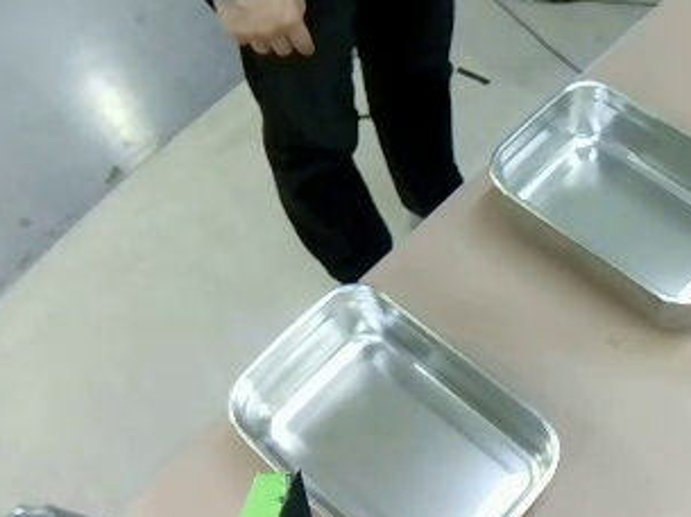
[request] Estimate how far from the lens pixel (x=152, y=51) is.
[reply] 216.2 cm.
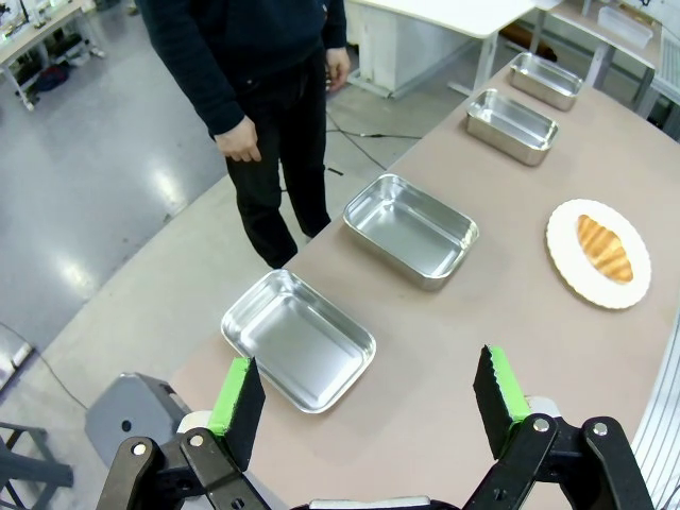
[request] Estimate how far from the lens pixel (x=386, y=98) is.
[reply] 221.5 cm.
